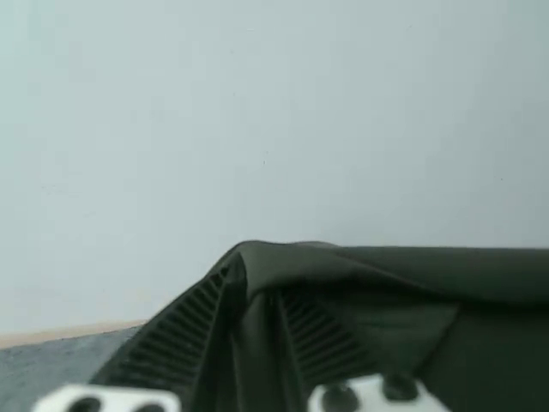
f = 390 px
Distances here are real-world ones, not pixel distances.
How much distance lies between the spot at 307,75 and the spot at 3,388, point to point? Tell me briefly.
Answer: Estimated: 45.3 centimeters.
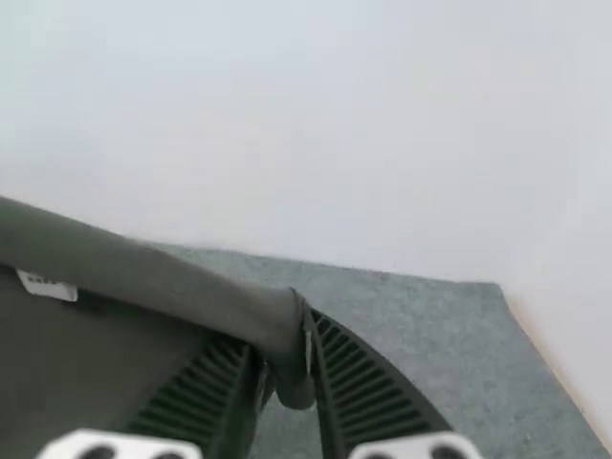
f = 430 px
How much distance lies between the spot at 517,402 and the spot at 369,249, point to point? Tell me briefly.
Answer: Estimated: 24.4 centimeters.
